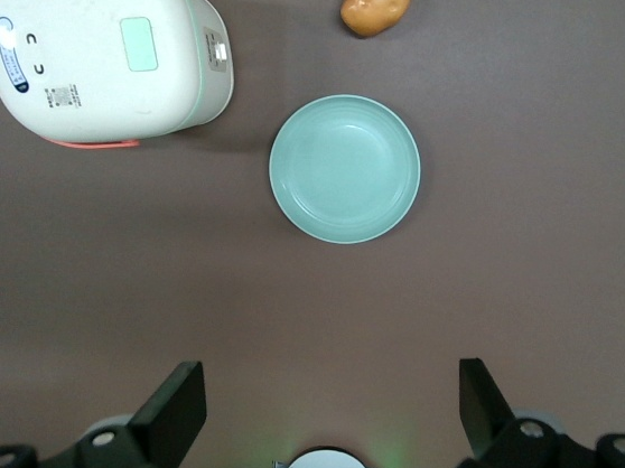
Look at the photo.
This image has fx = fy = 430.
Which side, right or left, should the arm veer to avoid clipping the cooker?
right

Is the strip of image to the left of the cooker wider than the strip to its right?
no

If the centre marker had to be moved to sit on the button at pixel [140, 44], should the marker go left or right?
left

